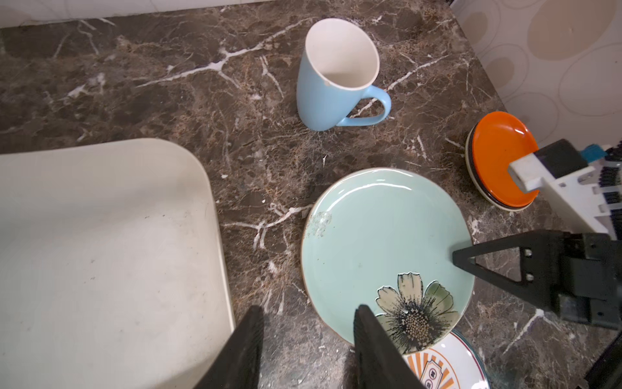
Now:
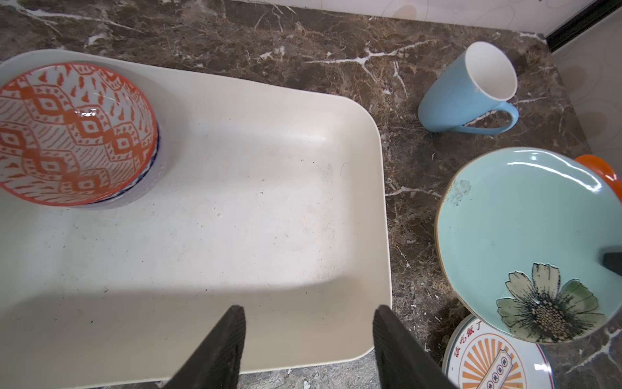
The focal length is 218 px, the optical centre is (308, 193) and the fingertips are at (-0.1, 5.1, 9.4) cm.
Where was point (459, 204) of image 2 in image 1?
[323, 235]
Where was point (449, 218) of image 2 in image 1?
[315, 251]
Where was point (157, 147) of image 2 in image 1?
out of view
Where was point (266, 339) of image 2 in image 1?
out of view
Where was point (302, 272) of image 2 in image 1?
[167, 362]
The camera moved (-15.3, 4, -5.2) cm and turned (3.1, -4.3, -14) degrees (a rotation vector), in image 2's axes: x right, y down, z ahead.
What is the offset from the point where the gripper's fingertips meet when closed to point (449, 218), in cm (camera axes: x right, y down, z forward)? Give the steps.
In image 1: (315, 251)
Lens distortion: small
Without the rotation = (315, 251) rotated by (-3.1, 4.3, 14) degrees = (316, 266)
Disparity in x = 316 − 449 = -133 px
Pixels from centre = 316 − 308 = 8 px
Depth = (focal length × move right − pixels from centre × move ahead) / disparity = (218 × (-15.3) − 8 × (-5.2)) / (-133) = (-3335.4 − (-41.6)) / (-133) = -3293.8 / (-133) = 24.8 cm
Right of the camera ≈ 16.1 cm
Down from the camera ≈ 2.7 cm
Offset = (right, down, depth) − fingertips = (16.1, 2.7, 24.8) − (-0.1, 5.1, 9.4) = (16.2, -2.4, 15.4) cm
Between the fingers? no
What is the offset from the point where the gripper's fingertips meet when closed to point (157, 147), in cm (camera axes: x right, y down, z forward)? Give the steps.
In image 1: out of view, so can't triangulate
Depth by eye ≈ 20.1 cm
Right of the camera ≈ -14.0 cm
Down from the camera ≈ -4.0 cm
Offset = (right, down, depth) − fingertips = (-14.0, -4.0, 20.1) − (-0.1, 5.1, 9.4) = (-13.9, -9.1, 10.7) cm
Between the fingers? no
